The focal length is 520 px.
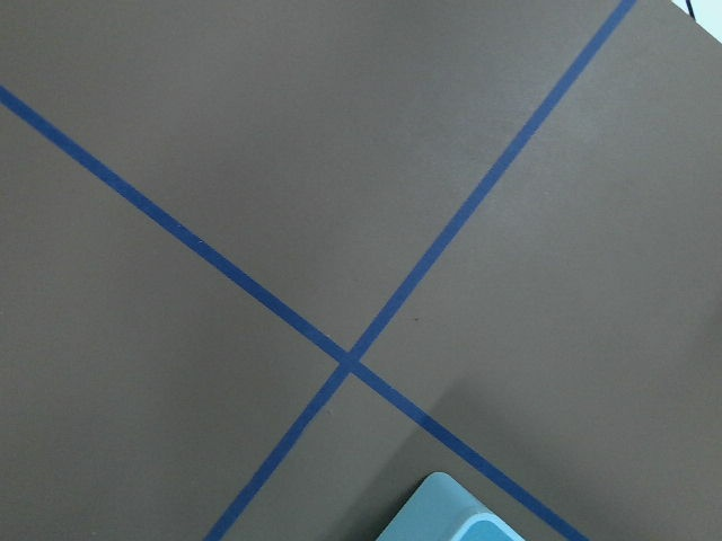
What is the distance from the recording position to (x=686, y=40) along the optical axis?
430mm

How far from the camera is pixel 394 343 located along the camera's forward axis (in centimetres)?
39.6

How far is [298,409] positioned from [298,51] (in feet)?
0.89

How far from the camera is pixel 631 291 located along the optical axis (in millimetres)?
418

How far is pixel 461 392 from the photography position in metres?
0.40

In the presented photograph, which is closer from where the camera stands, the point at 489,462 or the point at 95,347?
the point at 95,347

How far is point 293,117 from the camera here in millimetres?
394

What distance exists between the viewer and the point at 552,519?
403mm

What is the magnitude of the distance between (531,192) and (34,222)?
14.66 inches

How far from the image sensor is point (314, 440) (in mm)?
387

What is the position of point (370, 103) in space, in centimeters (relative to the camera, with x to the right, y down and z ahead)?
(0.7, -12.8, 40.1)

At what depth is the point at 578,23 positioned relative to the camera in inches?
16.58

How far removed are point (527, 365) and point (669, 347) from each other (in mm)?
120

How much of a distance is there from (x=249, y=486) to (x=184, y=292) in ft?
0.49

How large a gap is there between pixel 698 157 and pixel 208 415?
44.0 centimetres

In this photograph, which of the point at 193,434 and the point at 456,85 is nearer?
the point at 193,434

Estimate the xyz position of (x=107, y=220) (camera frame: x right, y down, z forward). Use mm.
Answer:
(-184, -35, 377)

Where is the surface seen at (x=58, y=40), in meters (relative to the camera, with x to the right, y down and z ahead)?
(-0.222, -0.168, 0.379)

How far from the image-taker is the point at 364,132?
40.0cm

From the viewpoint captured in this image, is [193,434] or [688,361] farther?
[688,361]

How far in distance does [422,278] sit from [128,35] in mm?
285
